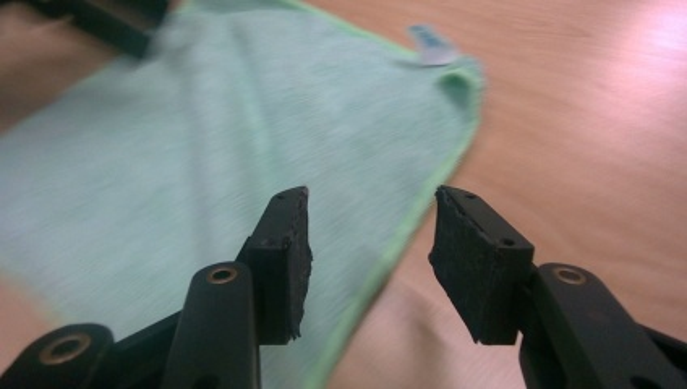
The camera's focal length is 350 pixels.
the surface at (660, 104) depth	180mm.
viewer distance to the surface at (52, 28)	283mm.
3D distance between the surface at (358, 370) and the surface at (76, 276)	123mm.
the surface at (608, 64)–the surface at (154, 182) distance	259mm.
